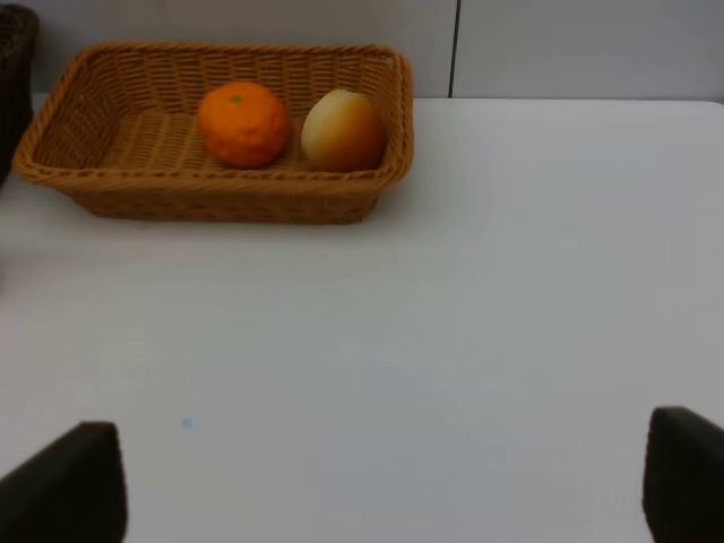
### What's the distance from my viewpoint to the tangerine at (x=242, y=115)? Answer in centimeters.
approx. 55.7 centimeters

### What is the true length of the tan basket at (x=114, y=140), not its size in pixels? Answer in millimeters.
approx. 298 millimeters

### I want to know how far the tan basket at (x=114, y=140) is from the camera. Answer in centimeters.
approx. 62.6 centimeters

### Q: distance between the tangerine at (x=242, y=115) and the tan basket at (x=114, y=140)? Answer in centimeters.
approx. 14.5 centimeters

